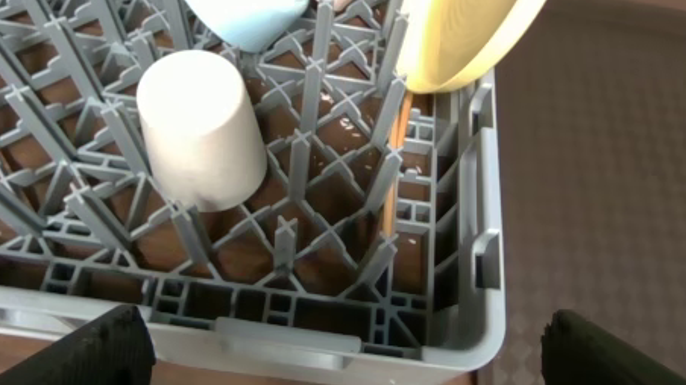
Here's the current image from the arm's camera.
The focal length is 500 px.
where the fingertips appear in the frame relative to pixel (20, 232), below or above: below
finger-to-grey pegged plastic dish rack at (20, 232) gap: 28 cm
